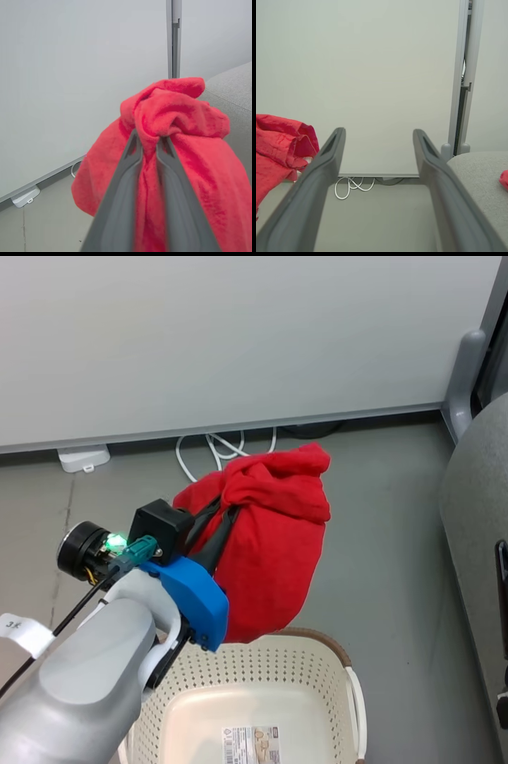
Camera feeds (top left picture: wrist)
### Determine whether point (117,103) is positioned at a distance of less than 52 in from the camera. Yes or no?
yes

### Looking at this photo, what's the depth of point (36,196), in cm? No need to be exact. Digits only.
73

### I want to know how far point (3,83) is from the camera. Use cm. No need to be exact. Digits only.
51

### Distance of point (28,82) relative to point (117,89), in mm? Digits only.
284

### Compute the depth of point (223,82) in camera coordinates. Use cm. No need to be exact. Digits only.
49

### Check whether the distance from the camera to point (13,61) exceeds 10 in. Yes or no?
yes

